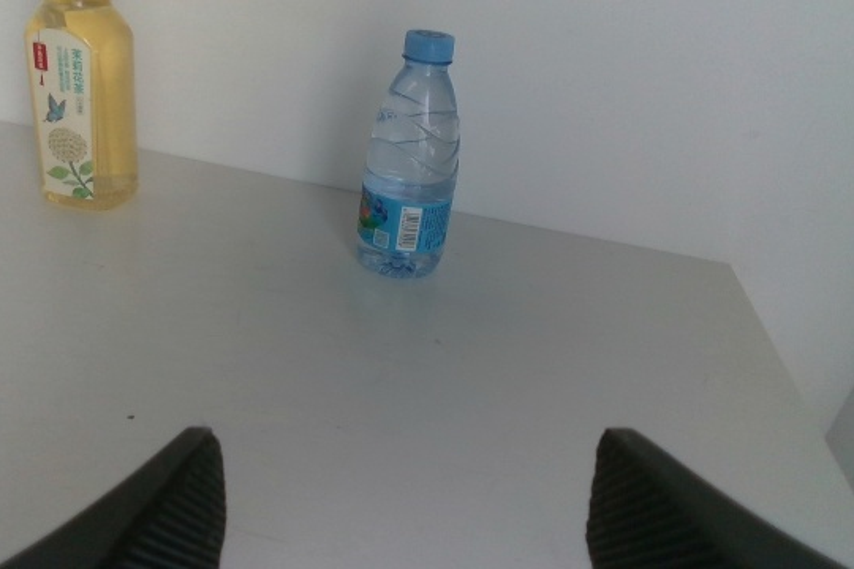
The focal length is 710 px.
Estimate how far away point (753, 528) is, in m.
0.084
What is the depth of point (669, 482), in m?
0.094
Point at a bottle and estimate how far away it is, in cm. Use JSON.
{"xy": [411, 166], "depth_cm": 48.1}
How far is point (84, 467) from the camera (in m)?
0.323
